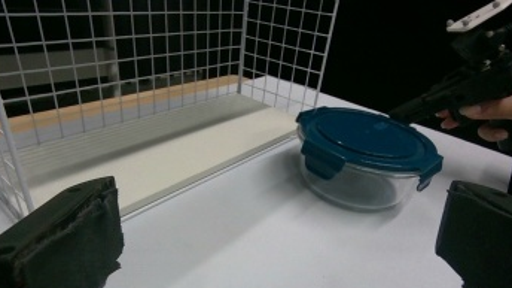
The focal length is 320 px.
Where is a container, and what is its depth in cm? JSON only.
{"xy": [372, 160], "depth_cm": 30.5}
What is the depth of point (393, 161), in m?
0.31
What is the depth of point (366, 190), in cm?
32.9
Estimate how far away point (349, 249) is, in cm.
29.1
